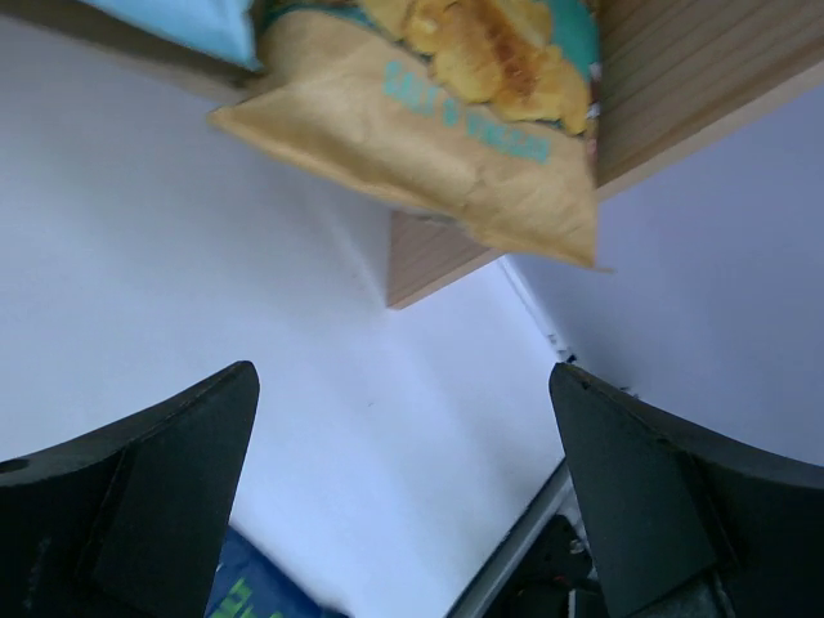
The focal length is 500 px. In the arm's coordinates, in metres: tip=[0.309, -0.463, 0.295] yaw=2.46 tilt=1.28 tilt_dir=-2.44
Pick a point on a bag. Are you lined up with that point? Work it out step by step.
Bag: pixel (453, 108)
Going straight down, the gripper lands at: (210, 451)
Error right in the image ≈ 0.027 m
Error up in the image ≈ 0.124 m
Image right, in the arm's axes = (cos(yaw), sin(yaw)) = (cos(2.46), sin(2.46)) = (-0.777, 0.630)
Image up, in the arm's axes = (-sin(yaw), cos(yaw)) = (-0.630, -0.777)
Move = error right × image right + error up × image up = 0.027 × (-0.777, 0.630) + 0.124 × (-0.630, -0.777) = (-0.099, -0.079) m
Target = tip + move = (0.309, -0.463) + (-0.099, -0.079) = (0.210, -0.542) m
Length of the move = √((-0.099)² + (-0.079)²) = 0.127 m
Lined up (within 0.02 m)? 0.127 ≥ 0.02, so no
